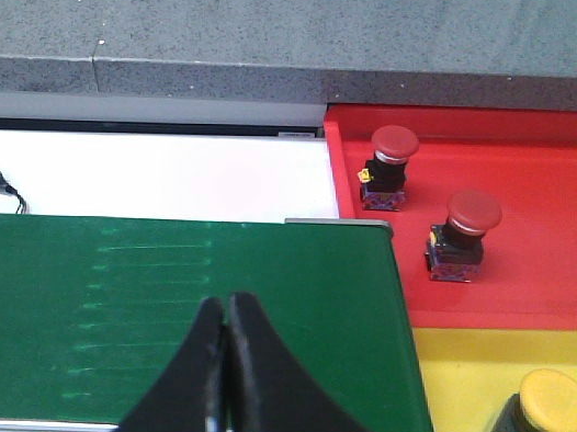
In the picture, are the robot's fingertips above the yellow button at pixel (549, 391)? yep
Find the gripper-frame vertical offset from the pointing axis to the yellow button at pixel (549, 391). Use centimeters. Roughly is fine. 14 centimeters down
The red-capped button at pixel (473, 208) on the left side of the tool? nope
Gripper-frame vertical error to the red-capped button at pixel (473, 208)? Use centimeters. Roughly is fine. 8 centimeters down
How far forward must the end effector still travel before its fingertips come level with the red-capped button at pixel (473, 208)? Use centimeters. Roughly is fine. roughly 26 centimeters
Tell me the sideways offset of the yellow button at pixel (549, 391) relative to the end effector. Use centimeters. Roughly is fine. 18 centimeters to the right
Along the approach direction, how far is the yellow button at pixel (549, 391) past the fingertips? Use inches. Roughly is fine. roughly 6 inches
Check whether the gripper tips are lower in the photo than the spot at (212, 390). nope
